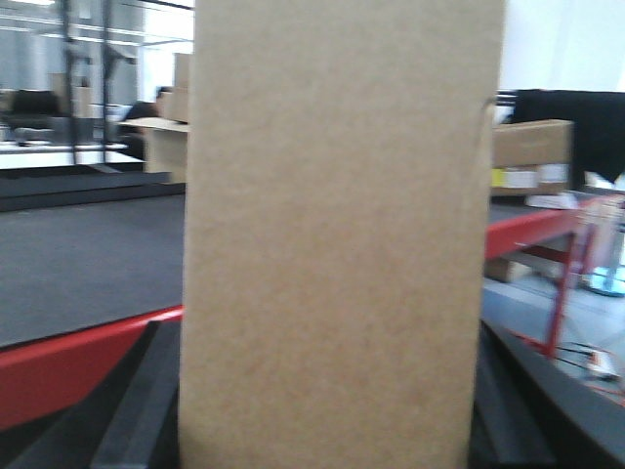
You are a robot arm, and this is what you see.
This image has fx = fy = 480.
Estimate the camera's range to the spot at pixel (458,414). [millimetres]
Roughly 79 millimeters.
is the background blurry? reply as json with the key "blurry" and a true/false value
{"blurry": true}
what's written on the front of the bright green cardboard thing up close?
it's plain tan, with no writing visible
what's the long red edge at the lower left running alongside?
a dark grey flat surface
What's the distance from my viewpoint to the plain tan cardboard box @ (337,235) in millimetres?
Roughly 73 millimeters.
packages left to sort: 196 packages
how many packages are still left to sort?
there are 196 packages left to sort.
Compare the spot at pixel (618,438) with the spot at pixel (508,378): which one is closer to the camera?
The spot at pixel (618,438).
